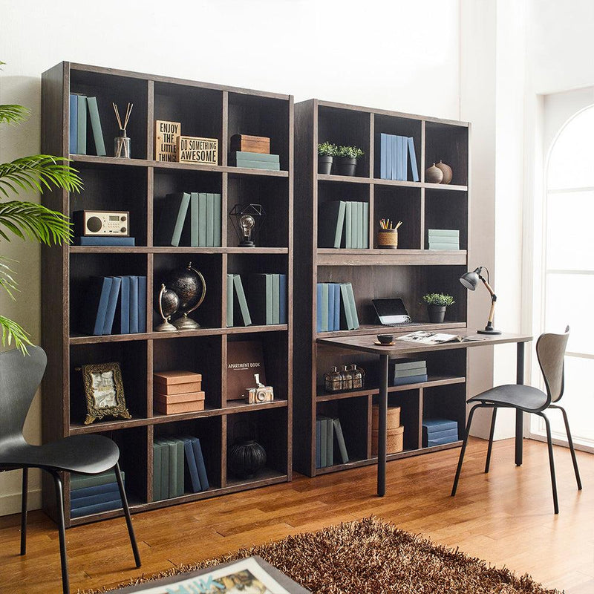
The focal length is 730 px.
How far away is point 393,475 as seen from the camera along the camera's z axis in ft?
14.0

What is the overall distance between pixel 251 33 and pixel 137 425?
2335 millimetres

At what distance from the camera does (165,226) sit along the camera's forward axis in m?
3.79

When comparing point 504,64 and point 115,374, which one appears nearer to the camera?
point 115,374

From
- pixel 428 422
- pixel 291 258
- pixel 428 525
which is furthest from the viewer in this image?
pixel 428 422

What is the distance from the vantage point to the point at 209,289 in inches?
156

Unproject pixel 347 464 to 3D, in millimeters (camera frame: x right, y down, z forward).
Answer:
(299, 1000, 4367)

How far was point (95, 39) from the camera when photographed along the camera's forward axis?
3758 mm

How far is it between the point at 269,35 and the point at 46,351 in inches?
88.4

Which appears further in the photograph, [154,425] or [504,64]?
[504,64]

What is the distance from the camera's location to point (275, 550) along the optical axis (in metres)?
3.06

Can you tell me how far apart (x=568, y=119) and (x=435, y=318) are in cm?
164

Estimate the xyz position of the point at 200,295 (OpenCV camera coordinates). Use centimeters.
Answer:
(-52, -1, 394)

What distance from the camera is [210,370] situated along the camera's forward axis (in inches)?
157

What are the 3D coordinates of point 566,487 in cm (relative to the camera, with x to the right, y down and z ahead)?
(149, 105, 404)

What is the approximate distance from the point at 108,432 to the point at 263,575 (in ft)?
6.78

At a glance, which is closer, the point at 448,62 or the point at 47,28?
the point at 47,28

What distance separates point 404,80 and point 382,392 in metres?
2.27

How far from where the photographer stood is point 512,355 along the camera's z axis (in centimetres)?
517

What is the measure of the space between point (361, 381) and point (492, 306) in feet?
3.06

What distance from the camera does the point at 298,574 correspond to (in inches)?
112

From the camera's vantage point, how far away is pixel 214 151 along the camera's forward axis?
12.6 ft

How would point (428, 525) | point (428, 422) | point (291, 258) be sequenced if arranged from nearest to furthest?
point (428, 525) < point (291, 258) < point (428, 422)
